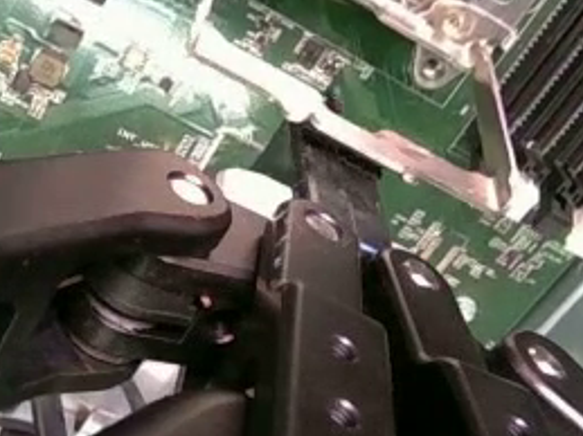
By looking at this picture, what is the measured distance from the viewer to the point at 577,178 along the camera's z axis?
0.709 ft

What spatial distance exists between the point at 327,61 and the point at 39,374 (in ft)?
0.398

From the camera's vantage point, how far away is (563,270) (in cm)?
23.6

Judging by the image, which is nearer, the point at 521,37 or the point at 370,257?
the point at 370,257

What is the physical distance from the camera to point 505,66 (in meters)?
0.206

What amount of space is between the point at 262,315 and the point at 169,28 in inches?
4.46

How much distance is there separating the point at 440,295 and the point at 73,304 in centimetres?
5.2

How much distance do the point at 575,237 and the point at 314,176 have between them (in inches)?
3.55

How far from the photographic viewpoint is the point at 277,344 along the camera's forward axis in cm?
9.2

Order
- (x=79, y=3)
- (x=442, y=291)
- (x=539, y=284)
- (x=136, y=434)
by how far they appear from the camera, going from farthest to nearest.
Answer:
(x=539, y=284) > (x=79, y=3) > (x=442, y=291) > (x=136, y=434)

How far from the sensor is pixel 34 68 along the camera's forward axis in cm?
20.2

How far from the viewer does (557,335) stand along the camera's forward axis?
23.2 centimetres

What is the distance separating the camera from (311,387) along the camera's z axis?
0.281 feet

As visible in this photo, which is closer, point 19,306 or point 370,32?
point 19,306

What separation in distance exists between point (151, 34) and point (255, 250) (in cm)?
9.4

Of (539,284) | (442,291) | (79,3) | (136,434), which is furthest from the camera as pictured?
(539,284)

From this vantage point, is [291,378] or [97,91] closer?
[291,378]

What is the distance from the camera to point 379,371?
0.096 m

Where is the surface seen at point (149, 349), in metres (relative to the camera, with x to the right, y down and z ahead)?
(-0.018, 0.017, 0.111)

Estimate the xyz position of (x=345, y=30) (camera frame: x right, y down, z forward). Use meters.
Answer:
(0.012, -0.042, 0.201)

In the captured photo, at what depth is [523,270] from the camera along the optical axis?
23.6 centimetres

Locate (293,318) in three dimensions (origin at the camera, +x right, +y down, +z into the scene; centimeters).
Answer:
(0.0, 1.1, 9.6)
